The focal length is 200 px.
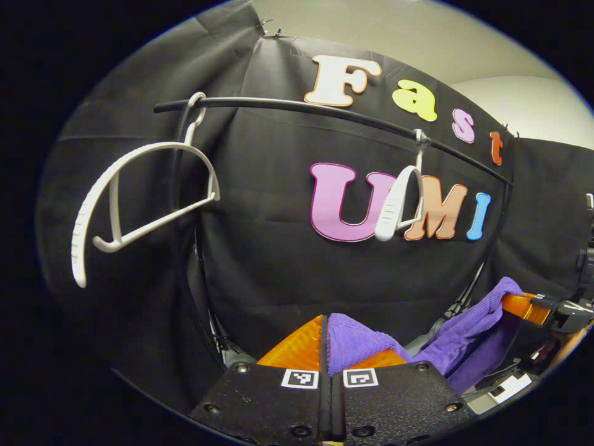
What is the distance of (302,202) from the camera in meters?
0.609

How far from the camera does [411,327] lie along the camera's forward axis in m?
0.754

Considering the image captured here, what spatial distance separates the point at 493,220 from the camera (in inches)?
26.30

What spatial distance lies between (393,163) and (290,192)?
1.231ft

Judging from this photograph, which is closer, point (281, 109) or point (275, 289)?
point (281, 109)

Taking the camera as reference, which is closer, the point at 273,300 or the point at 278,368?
the point at 278,368

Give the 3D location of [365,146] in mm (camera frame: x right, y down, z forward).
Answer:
(219, -294, 588)

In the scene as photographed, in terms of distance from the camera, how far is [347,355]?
80mm

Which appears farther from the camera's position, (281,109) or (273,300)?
(273,300)

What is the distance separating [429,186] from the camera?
24.19 inches

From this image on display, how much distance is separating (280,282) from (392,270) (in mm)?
432

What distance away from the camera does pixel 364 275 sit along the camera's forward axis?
26.76 inches

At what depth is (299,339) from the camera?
4.03 inches

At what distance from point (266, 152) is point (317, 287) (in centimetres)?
53.6

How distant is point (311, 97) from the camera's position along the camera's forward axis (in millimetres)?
548

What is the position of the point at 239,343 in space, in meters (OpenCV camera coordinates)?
(-0.261, 0.553, 0.653)

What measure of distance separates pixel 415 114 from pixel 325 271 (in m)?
0.780
